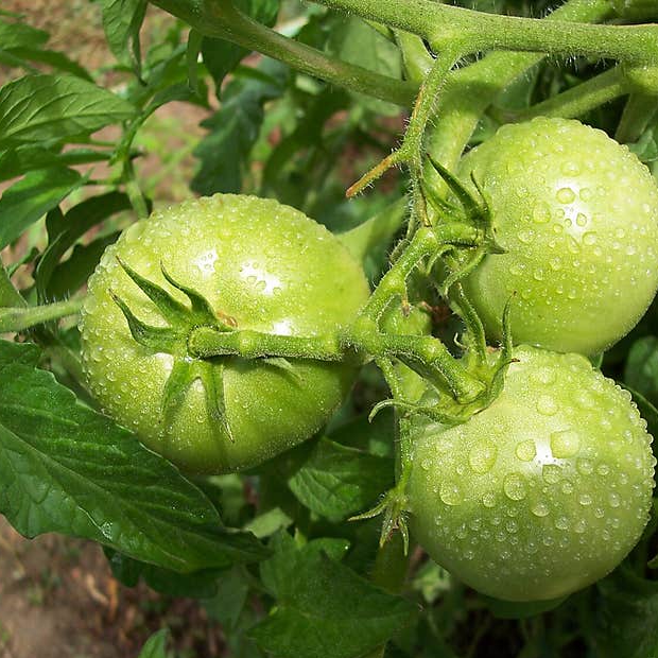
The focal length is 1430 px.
### Tell me the distance from the camera to the green tomato at pixel column 242, row 294. I need it in cm. Tell me briefly.
I'd say 31.8 cm.

### From this vantage point, how far off is the tomato calyx at pixel column 179, row 344, in cm? Tell me briefly.
That's 30.7 cm.

### How far is the tomato calyx at pixel column 179, row 344 away from the green tomato at pixel column 242, row 294, in cm? Tell me briefly.
The distance is about 2.0 cm.

### the tomato cluster further than 10 cm from cam
Reply YES or NO.
YES.

### Find the real distance, not the image one, between the tomato cluster at pixel column 460, row 475 and the green leaf at pixel column 74, row 466. I need it in cm. Tell me briefly.
I get 8.5 cm.

### Estimate depth: the green leaf at pixel column 74, row 466. I need it in cm. Tell me briefly.
Maybe 31.6 cm.

